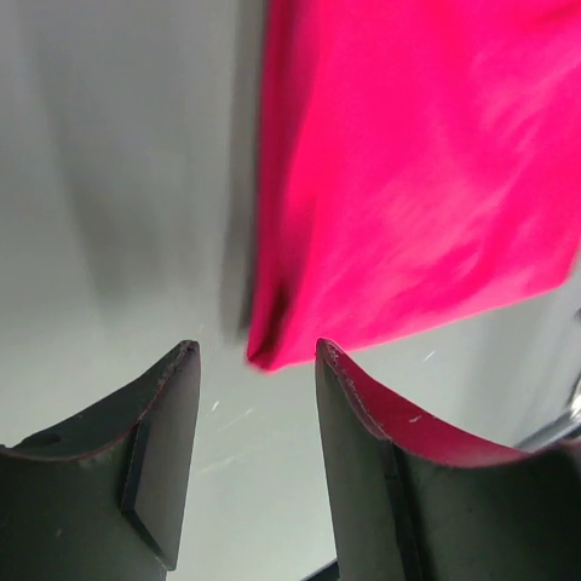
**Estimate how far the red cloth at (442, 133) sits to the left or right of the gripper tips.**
Best guess: 71 mm right.

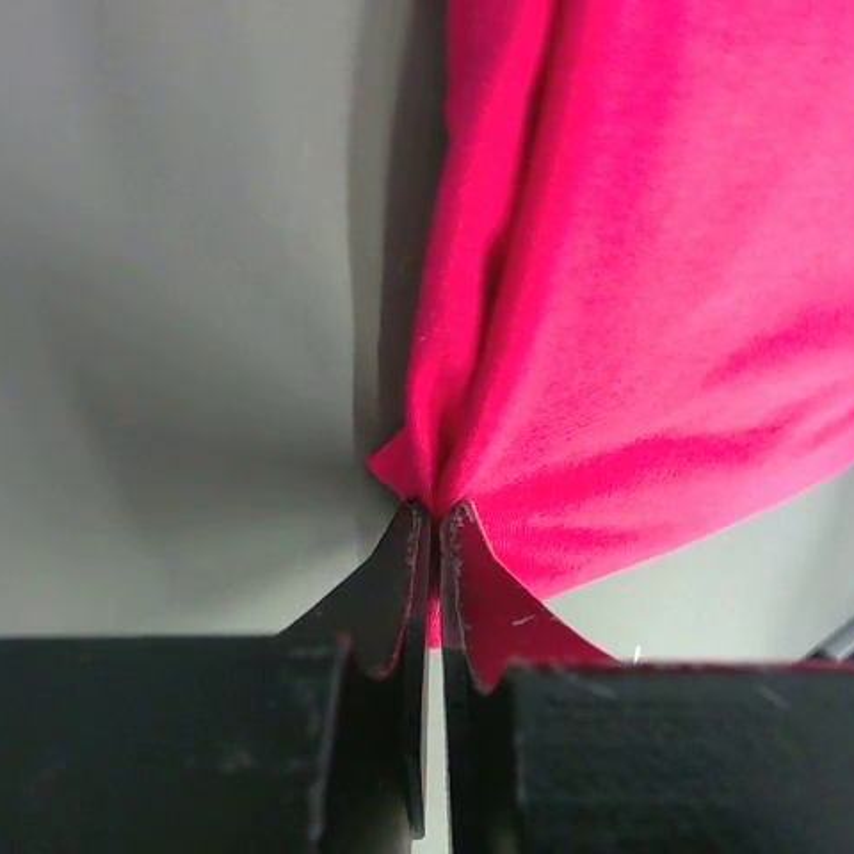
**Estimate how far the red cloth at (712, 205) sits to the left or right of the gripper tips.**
Best guess: 60 mm right.

